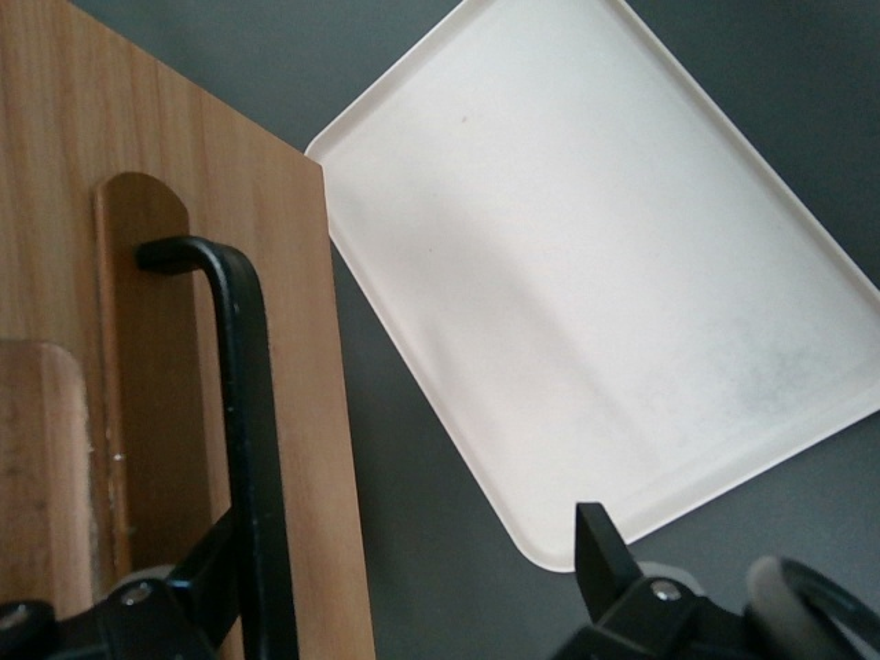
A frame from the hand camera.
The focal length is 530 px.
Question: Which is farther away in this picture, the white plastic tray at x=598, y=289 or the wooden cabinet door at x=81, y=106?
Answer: the white plastic tray

